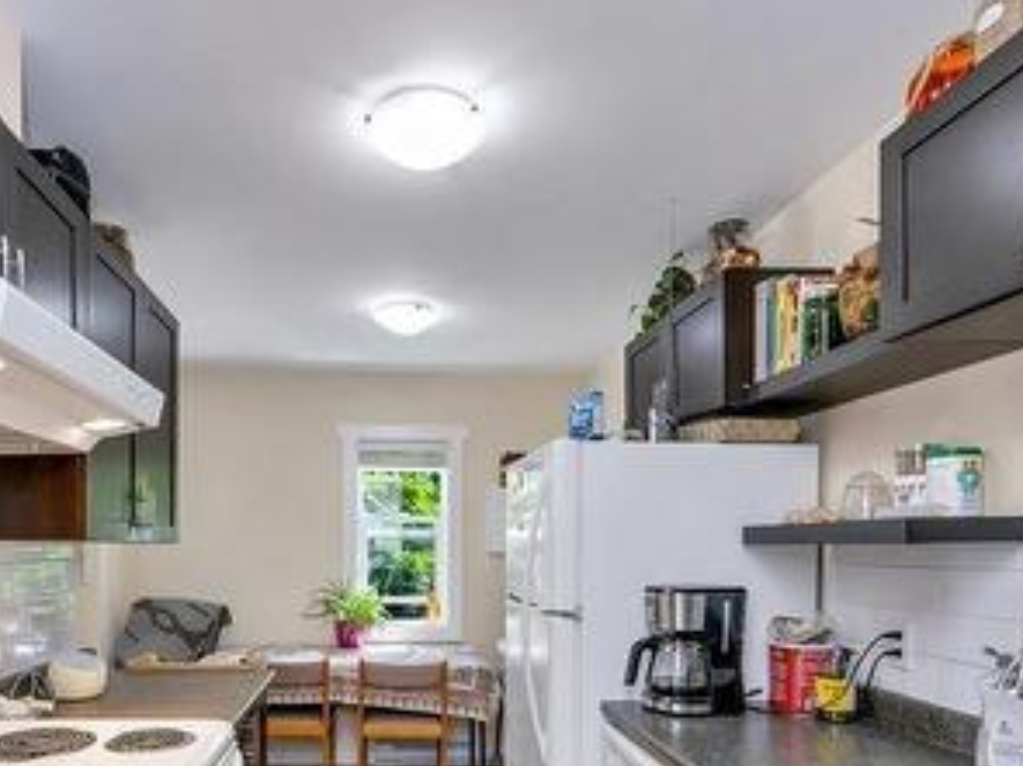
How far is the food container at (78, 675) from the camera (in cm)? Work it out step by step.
Endpoints: (47, 675), (108, 675)
Actual size ≈ 18.1 cm
Apparent size = 108 - 47 = 61 px
Focal length ≈ 930 px
Distance from the camera = focal length × actual size / apparent size = 930 × 18.1 / 61 = 276.0 cm
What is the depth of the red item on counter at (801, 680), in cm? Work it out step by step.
Endpoints: (802, 643), (802, 714)
Actual size ≈ 18.7 cm
Apparent size = 714 - 643 = 71 px
Distance from the camera = focal length × actual size / apparent size = 930 × 18.7 / 71 = 244.9 cm
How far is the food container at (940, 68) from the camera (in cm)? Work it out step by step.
Endpoints: (903, 100), (975, 41)
Actual size ≈ 16.4 cm
Apparent size = √((975 - 903)² + (100 - 41)²) = 93 px
Distance from the camera = focal length × actual size / apparent size = 930 × 16.4 / 93 = 164.0 cm
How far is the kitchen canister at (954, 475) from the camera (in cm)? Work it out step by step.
Endpoints: (954, 445), (954, 515)
Actual size ≈ 15.0 cm
Apparent size = 515 - 445 = 70 px
Distance from the camera = focal length × actual size / apparent size = 930 × 15.0 / 70 = 199.3 cm
